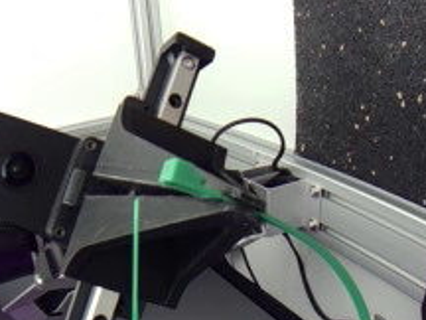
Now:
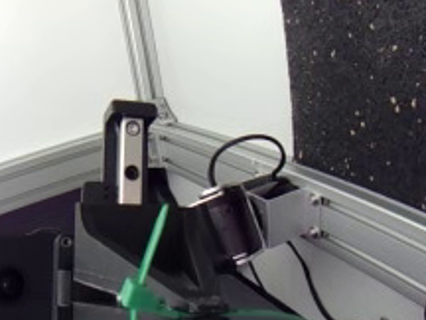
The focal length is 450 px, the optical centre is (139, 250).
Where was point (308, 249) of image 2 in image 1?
[305, 243]
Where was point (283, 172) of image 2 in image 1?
[283, 163]
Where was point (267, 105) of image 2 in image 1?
[268, 98]
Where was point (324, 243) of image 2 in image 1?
[322, 236]
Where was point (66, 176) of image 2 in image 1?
hidden
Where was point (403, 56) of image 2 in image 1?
[411, 52]
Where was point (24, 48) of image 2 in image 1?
[31, 28]
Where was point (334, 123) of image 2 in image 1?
[338, 117]
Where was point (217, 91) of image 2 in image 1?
[222, 83]
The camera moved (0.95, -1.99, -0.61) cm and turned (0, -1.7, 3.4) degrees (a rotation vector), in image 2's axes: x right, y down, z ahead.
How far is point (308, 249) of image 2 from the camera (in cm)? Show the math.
In image 1: (305, 243)
Lens distortion: too large to triangulate
Estimated depth ≈ 55.1 cm
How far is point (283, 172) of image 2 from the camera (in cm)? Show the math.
In image 1: (283, 163)
Lens distortion: too large to triangulate
Estimated depth ≈ 49.4 cm
